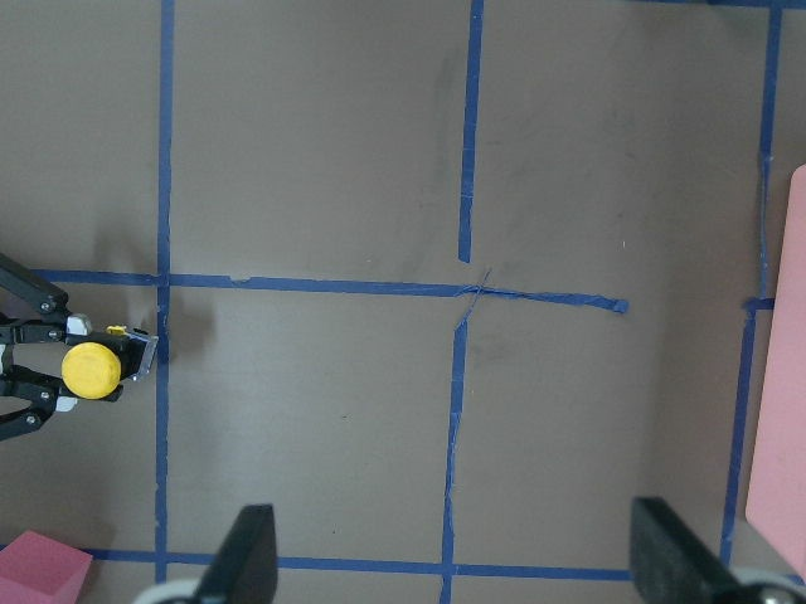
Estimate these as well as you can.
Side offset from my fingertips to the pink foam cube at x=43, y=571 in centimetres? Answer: left by 29.8 centimeters
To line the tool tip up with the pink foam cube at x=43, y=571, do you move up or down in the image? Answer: down
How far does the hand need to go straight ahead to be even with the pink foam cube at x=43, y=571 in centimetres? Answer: roughly 27.4 centimeters
